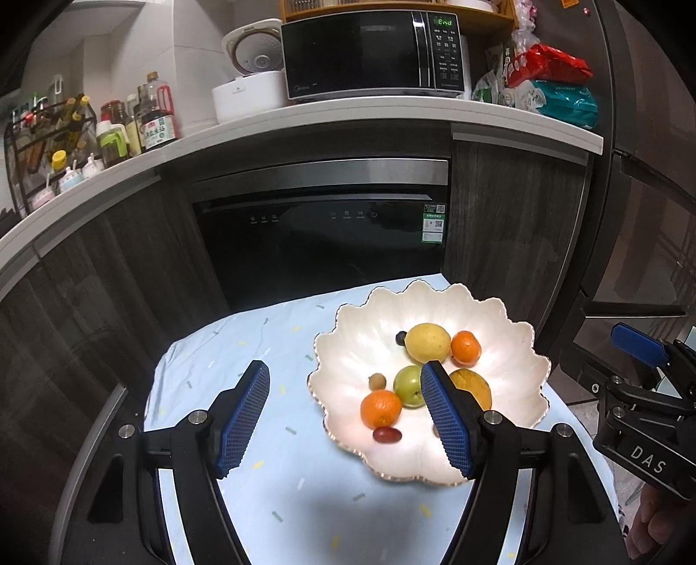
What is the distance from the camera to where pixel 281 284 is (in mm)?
669

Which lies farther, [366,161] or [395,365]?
[366,161]

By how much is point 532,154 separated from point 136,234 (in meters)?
0.822

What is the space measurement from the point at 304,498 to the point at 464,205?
0.534m

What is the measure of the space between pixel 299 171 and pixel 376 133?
165mm

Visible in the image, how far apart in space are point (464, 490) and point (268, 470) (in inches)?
8.52

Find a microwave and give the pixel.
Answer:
(373,48)

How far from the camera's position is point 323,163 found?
45.9 centimetres

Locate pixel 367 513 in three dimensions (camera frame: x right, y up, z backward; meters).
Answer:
(0.023, -0.220, -0.204)

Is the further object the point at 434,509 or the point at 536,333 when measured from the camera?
the point at 536,333

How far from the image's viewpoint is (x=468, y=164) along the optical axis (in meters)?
0.410

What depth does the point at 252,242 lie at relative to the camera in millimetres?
603

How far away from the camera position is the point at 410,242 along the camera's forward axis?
1.755ft

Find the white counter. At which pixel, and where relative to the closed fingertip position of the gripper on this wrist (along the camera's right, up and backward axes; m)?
(304, 113), offset (-0.070, 0.347, -0.249)

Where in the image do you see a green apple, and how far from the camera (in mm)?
(407, 385), 277 mm

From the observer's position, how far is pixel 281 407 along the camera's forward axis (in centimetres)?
31.5

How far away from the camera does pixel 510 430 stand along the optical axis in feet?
0.214

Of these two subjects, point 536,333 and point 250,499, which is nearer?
point 250,499

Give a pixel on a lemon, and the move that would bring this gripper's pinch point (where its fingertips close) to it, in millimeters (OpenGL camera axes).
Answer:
(427, 341), offset (101, -22, -183)

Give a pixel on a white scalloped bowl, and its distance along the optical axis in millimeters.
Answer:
[348, 351], 342 millimeters

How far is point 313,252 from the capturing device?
1.952ft

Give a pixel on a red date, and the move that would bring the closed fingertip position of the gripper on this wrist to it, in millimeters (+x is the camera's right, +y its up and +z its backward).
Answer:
(385, 433), offset (43, -109, -121)

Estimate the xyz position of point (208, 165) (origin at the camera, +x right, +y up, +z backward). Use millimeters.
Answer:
(-306, 291, -490)
